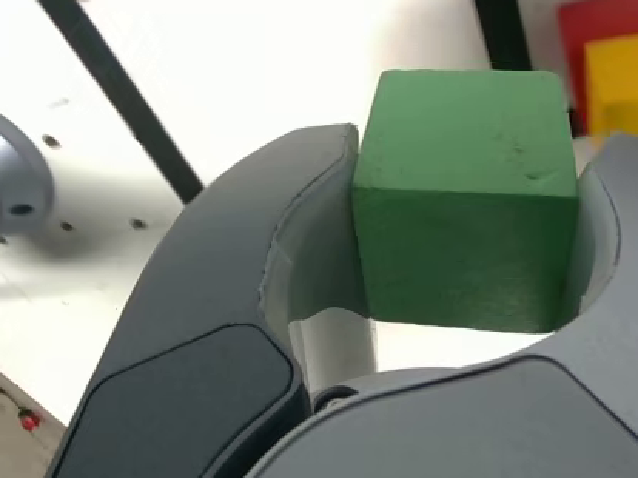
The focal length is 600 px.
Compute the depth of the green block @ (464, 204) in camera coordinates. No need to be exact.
about 0.10 metres

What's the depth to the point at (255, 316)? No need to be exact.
about 0.08 metres

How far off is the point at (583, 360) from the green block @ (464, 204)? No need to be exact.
about 0.04 metres

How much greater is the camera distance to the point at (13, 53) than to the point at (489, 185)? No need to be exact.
about 0.21 metres

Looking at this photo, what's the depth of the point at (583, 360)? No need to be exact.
about 0.06 metres

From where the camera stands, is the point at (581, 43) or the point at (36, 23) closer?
the point at (581, 43)

